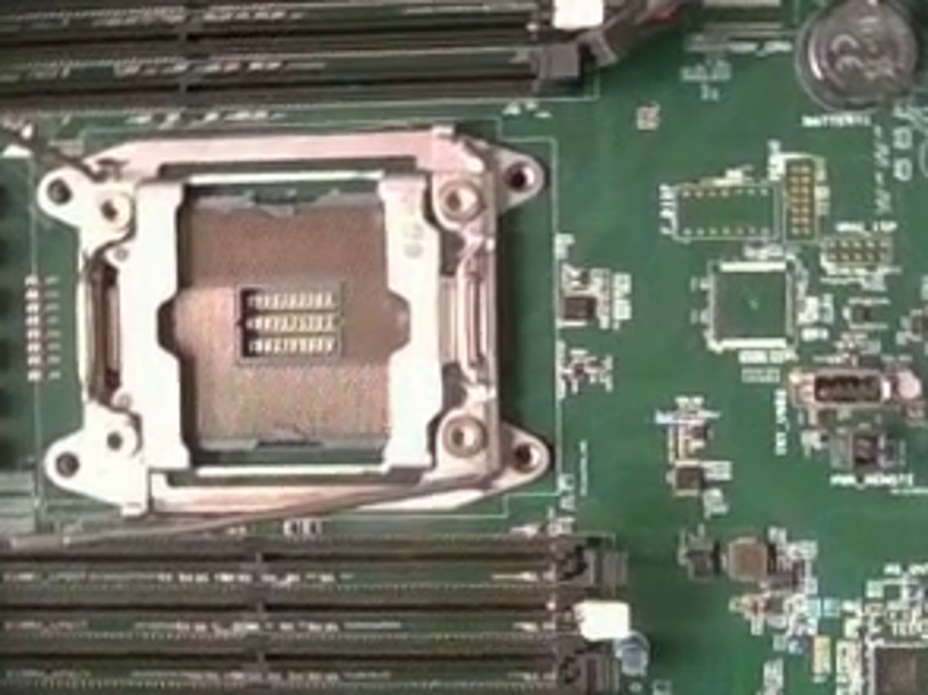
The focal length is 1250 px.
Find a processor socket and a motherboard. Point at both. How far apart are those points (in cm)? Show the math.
Processor socket: pixel (288, 292), depth ~ 25.2 cm
Motherboard: pixel (156, 371), depth ~ 25.0 cm
Offset in the image plane ~ 3.1 cm
Depth offset = 25.2 - 25.0 = 0.2 cm
Straight-line distance = sqrt(offset in the image plane**2 + depth offset**2) = sqrt(3.1**2 + 0.2**2) = 3.1 cm
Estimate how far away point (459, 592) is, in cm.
25.0
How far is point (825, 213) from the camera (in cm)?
24.7
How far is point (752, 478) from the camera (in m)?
0.25
